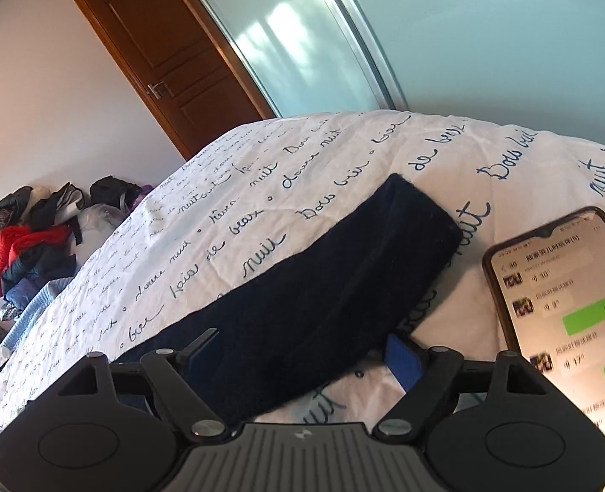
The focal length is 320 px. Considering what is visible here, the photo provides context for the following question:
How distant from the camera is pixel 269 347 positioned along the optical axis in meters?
0.161

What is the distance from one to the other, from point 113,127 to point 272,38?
167.6 centimetres

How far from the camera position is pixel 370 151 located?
0.897 ft

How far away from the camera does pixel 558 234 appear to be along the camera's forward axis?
0.116 metres

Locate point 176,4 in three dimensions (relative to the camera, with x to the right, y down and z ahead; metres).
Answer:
(-1.005, -1.950, 1.868)

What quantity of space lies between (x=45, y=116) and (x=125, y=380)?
2666 mm

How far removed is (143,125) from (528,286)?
2.585 meters

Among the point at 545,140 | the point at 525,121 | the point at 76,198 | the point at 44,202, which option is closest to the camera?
the point at 545,140

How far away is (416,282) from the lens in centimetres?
13.6

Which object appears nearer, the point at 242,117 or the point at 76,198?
the point at 76,198

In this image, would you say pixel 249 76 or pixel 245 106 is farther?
pixel 245 106

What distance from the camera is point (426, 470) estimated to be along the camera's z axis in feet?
0.137

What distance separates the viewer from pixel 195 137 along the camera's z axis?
232.2 centimetres

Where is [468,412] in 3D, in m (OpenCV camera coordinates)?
(0.036, 0.035, 0.054)

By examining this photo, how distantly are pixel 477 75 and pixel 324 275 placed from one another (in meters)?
0.603

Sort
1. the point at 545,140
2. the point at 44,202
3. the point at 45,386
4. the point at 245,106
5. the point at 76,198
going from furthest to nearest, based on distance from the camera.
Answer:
1. the point at 245,106
2. the point at 76,198
3. the point at 44,202
4. the point at 45,386
5. the point at 545,140

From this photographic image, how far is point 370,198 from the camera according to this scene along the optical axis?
20.3cm

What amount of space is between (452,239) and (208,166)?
1.627ft

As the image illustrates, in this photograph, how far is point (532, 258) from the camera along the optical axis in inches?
4.66

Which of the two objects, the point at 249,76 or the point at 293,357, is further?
the point at 249,76

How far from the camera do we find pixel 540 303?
0.335 ft

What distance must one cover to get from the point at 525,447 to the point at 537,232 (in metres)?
0.120

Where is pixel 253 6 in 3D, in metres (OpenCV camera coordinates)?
(-0.175, -0.862, 0.897)
